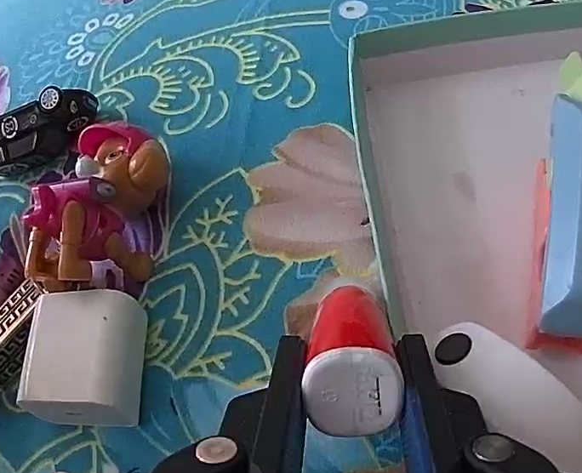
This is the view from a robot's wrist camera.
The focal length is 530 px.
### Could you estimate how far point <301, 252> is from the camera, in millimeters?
Roughly 189 mm.

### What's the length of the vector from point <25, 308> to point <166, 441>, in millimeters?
Approximately 76 mm.

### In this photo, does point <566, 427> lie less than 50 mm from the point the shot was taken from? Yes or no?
No

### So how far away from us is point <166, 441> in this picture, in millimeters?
I'd say 162 mm.

